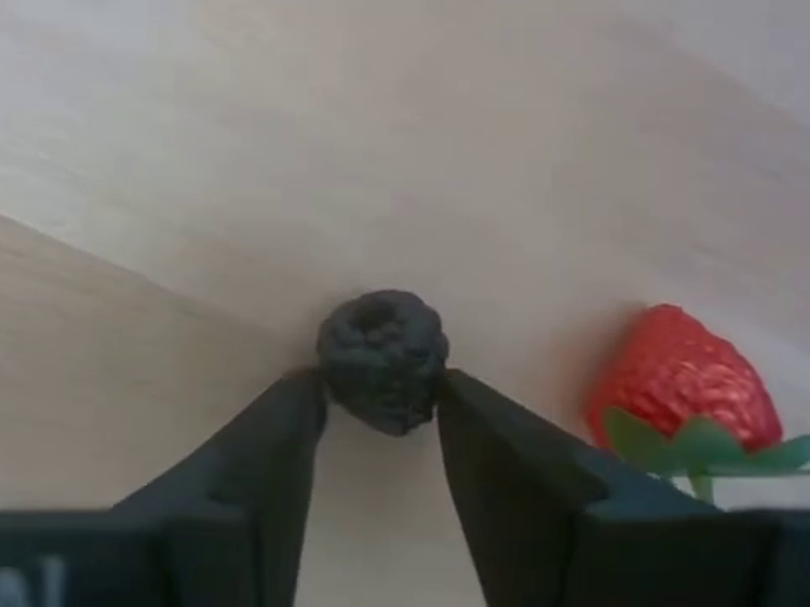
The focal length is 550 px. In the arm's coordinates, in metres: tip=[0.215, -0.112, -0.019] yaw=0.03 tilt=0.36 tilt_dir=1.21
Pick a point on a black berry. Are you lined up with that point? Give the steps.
Black berry: at (383, 358)
Where the gripper would land: (386, 392)
Gap right in the picture ≈ -0.005 m
Gap up in the picture ≈ 0.009 m
Picture right, in the arm's axes = (cos(yaw), sin(yaw)) = (cos(0.03), sin(0.03)) = (1.000, 0.030)
Picture up, in the arm's axes = (-sin(yaw), cos(yaw)) = (-0.030, 1.000)
Move = gap right × picture right + gap up × picture up = -0.005 × (1.000, 0.030) + 0.009 × (-0.030, 1.000) = (-0.005, 0.009) m
Goal = tip + move = (0.215, -0.112) + (-0.005, 0.009) = (0.210, -0.103) m
Distance to move = √((-0.005)² + 0.009²) = 0.010 m
Lined up (within 0.02 m)? 0.010 < 0.02, so yes
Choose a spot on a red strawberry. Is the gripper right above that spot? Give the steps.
Red strawberry: at (682, 386)
Where the gripper would land: (386, 392)
Gap right in the picture ≈ 0.047 m
Gap up in the picture ≈ 0.004 m
Picture right, in the arm's axes = (cos(yaw), sin(yaw)) = (cos(0.03), sin(0.03)) = (1.000, 0.030)
Picture up, in the arm's axes = (-sin(yaw), cos(yaw)) = (-0.030, 1.000)
Move = gap right × picture right + gap up × picture up = 0.047 × (1.000, 0.030) + 0.004 × (-0.030, 1.000) = (0.047, 0.005) m
Goal = tip + move = (0.215, -0.112) + (0.047, 0.005) = (0.262, -0.107) m
Distance to move = √(0.047² + 0.005²) = 0.047 m
Lined up (within 0.02 m)? 0.047 ≥ 0.02, so no
